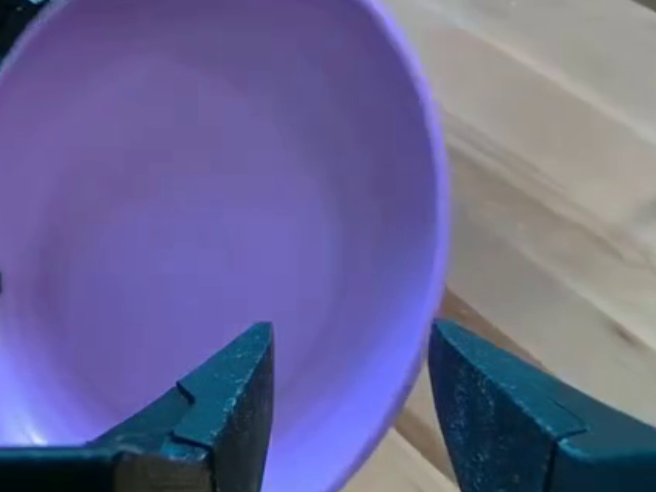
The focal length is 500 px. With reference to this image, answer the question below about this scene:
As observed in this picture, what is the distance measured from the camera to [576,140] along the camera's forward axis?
29.9cm

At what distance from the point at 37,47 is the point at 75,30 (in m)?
0.017

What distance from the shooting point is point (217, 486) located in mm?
59

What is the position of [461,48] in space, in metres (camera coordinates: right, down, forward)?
(0.085, -0.125, 0.324)

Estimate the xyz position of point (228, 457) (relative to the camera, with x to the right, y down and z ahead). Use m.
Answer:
(-0.013, 0.027, 0.064)

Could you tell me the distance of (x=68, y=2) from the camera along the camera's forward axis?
170 mm

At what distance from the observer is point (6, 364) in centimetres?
18.9

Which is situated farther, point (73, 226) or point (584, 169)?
point (584, 169)

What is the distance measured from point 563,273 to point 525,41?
0.470 ft

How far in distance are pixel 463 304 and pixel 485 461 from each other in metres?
0.235

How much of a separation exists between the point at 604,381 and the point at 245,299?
22.1 cm

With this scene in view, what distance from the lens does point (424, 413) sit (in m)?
0.307

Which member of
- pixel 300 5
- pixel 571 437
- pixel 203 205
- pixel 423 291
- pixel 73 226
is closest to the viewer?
pixel 571 437

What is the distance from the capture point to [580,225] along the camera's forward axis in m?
0.294

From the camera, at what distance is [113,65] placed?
18.1cm

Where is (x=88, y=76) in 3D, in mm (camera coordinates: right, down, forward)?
(-89, -63, 184)

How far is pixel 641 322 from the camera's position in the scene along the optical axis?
0.280m

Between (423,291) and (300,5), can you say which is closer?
(423,291)

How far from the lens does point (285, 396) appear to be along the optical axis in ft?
0.506

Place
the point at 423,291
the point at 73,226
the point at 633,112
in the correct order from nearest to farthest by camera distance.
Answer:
the point at 423,291
the point at 73,226
the point at 633,112

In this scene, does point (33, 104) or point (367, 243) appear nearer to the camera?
point (367, 243)

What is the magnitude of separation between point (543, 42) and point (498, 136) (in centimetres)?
6.2

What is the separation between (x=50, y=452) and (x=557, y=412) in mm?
61
